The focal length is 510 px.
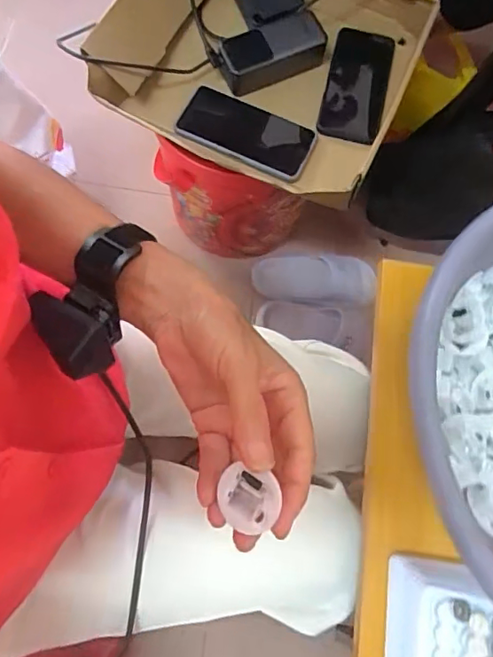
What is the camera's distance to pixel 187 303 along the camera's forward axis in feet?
0.978

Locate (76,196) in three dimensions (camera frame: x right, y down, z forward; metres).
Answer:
(-0.116, -0.092, 0.335)

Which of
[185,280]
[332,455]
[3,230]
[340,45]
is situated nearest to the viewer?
[3,230]

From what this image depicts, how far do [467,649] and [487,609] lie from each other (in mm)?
25

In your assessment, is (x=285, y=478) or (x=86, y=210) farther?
(x=86, y=210)

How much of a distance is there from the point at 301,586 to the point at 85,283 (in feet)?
0.962

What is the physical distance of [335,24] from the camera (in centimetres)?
61.8

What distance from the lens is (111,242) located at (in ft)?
1.025

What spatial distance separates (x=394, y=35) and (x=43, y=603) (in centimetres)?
71.3

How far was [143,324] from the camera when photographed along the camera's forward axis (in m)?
0.317

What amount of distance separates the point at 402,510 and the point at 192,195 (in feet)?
1.532

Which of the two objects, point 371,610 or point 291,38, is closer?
point 371,610

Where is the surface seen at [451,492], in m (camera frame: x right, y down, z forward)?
(0.113, 0.086, 0.298)

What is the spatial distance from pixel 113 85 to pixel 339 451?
44.7cm

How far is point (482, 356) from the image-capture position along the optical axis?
14.41 inches

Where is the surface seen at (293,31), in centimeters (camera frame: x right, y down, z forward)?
(5.7, -35.7, 55.6)

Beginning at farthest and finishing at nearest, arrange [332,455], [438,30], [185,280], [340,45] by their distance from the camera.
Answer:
[340,45] > [438,30] > [332,455] > [185,280]

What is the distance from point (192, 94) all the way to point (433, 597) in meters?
0.550

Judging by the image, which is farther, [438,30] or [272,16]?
[438,30]

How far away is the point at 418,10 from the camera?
0.587 metres

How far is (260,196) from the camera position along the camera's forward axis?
2.089 feet

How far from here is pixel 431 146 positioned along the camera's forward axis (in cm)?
70.1

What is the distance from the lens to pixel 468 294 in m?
0.364
